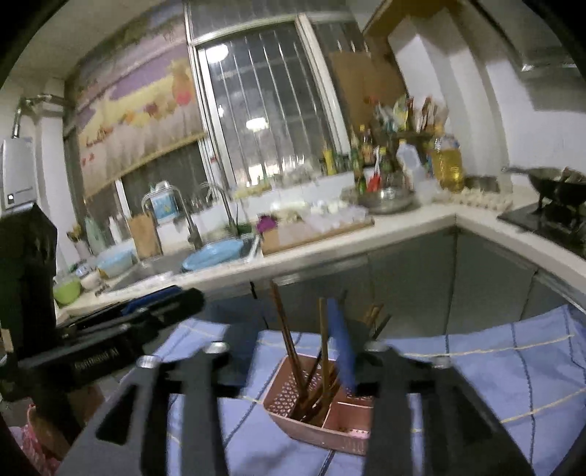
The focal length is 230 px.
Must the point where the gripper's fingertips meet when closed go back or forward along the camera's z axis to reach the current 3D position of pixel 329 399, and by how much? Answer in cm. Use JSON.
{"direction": "forward", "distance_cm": 10.4}

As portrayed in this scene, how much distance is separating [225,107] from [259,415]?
1493 mm

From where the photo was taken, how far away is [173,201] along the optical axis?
1.129m

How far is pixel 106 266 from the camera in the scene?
3.163 ft

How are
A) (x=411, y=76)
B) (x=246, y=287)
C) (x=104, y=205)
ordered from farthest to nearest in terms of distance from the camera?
(x=104, y=205) → (x=411, y=76) → (x=246, y=287)

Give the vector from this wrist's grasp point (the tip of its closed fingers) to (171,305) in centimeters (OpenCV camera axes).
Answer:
(-8.4, 0.1, 0.2)

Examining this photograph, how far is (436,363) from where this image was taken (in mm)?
69

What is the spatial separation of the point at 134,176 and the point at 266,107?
93.9cm

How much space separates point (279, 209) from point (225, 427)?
2.968 feet

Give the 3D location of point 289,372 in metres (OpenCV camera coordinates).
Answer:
(-0.008, 0.174, 0.290)

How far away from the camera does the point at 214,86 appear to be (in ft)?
3.592

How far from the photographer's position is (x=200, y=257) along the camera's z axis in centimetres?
87.1

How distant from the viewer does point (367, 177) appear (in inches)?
42.12

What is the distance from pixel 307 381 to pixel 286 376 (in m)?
0.031

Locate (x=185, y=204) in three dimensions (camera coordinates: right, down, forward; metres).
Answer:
(-0.522, -0.218, 0.976)

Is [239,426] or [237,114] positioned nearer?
[239,426]

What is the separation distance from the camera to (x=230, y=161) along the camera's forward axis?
1.236m

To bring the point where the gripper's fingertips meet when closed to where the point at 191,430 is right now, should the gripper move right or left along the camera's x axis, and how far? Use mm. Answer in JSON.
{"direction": "left", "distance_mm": 28}

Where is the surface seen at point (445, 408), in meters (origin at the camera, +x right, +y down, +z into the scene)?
(0.049, 0.052, 0.047)

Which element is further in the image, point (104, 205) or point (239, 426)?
point (104, 205)

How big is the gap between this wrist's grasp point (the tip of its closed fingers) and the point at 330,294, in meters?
0.598

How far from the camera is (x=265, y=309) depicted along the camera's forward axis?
2.373ft

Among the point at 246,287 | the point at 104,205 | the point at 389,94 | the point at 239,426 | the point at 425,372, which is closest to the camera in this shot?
the point at 425,372

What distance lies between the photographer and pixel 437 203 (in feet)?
2.581

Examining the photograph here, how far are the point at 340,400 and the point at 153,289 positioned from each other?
72.7 cm

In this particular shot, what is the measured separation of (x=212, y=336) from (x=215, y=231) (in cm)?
71.0

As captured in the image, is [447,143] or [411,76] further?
[411,76]
